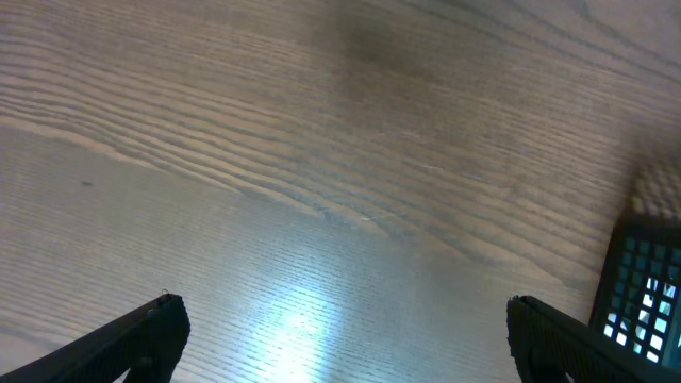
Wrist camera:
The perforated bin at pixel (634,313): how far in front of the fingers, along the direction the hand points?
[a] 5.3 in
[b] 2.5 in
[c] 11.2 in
[a]
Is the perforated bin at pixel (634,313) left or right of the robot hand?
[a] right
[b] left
[a]
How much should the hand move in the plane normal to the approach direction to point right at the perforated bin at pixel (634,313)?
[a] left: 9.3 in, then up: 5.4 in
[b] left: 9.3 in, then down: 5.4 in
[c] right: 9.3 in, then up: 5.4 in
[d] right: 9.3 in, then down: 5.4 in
[d]
